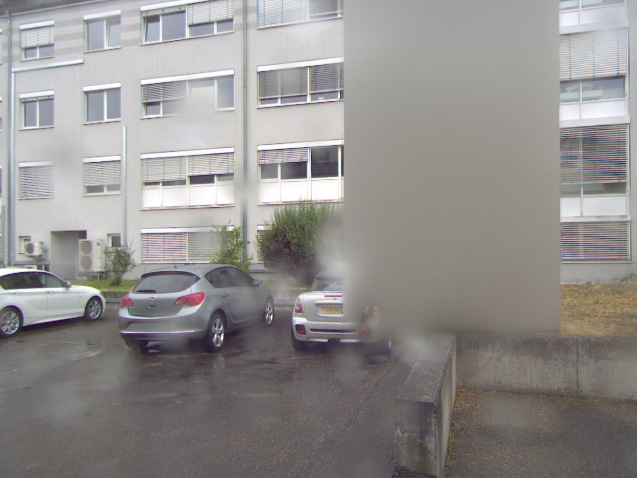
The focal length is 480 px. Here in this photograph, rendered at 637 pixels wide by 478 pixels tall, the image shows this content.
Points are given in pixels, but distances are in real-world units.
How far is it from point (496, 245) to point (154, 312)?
13.0 m

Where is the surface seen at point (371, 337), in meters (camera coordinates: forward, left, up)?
(7.64, -0.83, -1.51)

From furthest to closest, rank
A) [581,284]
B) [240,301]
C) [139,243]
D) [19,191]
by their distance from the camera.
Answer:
1. [19,191]
2. [139,243]
3. [581,284]
4. [240,301]

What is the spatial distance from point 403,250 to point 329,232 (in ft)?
17.6

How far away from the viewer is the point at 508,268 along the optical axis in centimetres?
1701

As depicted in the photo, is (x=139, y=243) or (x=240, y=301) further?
(x=139, y=243)

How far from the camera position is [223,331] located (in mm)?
9840

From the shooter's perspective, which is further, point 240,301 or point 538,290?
point 538,290

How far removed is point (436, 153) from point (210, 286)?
39.5 ft

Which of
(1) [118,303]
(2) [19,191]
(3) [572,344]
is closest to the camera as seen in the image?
(3) [572,344]

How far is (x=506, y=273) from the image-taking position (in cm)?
1700

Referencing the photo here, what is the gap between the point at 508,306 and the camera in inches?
331

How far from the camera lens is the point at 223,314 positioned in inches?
344

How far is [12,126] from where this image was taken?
2131 centimetres

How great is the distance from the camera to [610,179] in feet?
54.0

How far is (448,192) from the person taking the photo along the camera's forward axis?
57.4 ft

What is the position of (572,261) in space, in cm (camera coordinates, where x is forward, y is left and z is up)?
(1663, -858, -74)

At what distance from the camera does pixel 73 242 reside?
73.6 feet

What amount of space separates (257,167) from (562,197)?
11120 millimetres

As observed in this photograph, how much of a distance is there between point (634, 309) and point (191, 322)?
7.15 meters

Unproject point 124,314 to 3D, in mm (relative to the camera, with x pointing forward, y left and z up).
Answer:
(7723, 3221, -1208)

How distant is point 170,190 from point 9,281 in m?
10.1

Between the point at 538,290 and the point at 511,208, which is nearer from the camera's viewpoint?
the point at 538,290
